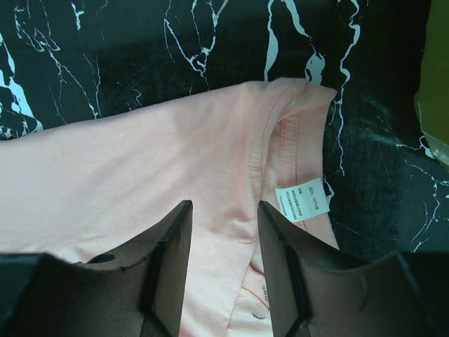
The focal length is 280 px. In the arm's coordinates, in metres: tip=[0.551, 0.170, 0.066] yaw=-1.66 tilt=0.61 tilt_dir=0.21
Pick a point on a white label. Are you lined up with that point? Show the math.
White label: pixel (303, 201)
Where the gripper would land if it went straight down: (238, 180)
Gap right in the picture ~ 0.044 m
Gap up in the picture ~ -0.010 m
Picture right, in the arm's axes = (cos(yaw), sin(yaw)) = (cos(-1.66), sin(-1.66)) = (-0.089, -0.996)
Picture up, in the arm's axes = (-sin(yaw), cos(yaw)) = (0.996, -0.089)
Move = gap right * picture right + gap up * picture up = 0.044 * (-0.089, -0.996) + (-0.010) * (0.996, -0.089) = (-0.014, -0.043) m
Target = tip + move = (0.551, 0.170) + (-0.014, -0.043) = (0.537, 0.127) m
Length of the move = sqrt((-0.014)**2 + (-0.043)**2) = 0.045 m
Lined up (within 0.02 m)? 0.045 >= 0.02, so no
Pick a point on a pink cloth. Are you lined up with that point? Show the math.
Pink cloth: pixel (86, 185)
Where the gripper would land if it went straight down: (238, 180)
Gap right in the picture ~ -0.125 m
Gap up in the picture ~ -0.012 m
Picture right, in the arm's axes = (cos(yaw), sin(yaw)) = (cos(-1.66), sin(-1.66)) = (-0.089, -0.996)
Picture up, in the arm's axes = (-sin(yaw), cos(yaw)) = (0.996, -0.089)
Move = gap right * picture right + gap up * picture up = -0.125 * (-0.089, -0.996) + (-0.012) * (0.996, -0.089) = (-0.001, 0.126) m
Target = tip + move = (0.551, 0.170) + (-0.001, 0.126) = (0.550, 0.296) m
Length of the move = sqrt((-0.001)**2 + 0.126**2) = 0.126 m
Lined up (within 0.02 m)? 0.126 >= 0.02, so no
